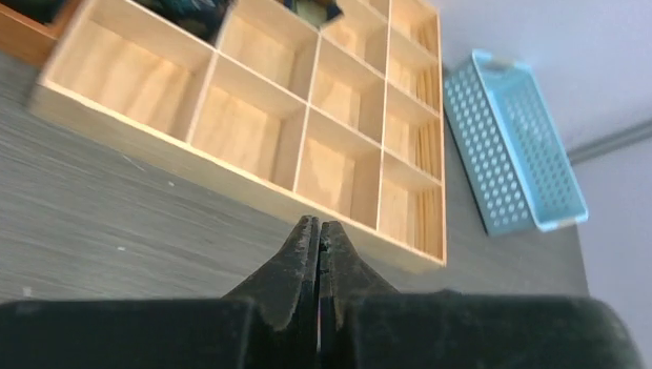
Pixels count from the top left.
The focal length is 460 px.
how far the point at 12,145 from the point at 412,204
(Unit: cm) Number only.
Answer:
44.3
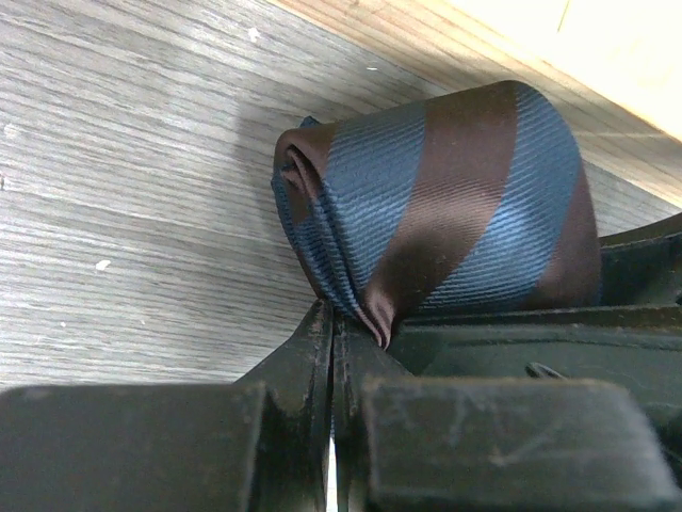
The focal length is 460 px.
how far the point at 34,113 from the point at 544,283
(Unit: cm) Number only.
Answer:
12.6
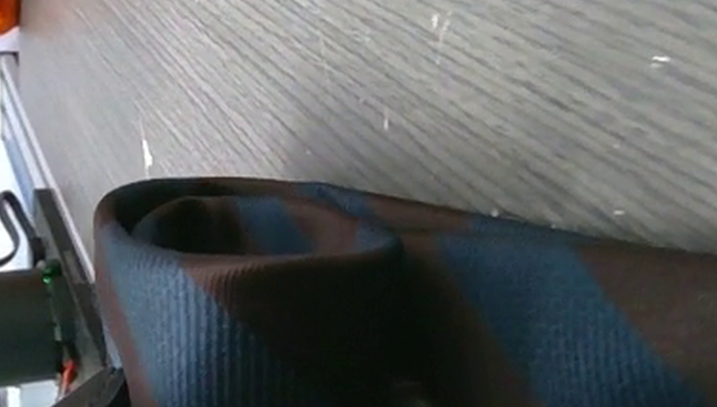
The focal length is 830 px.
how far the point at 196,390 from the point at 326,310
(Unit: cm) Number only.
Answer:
2.1
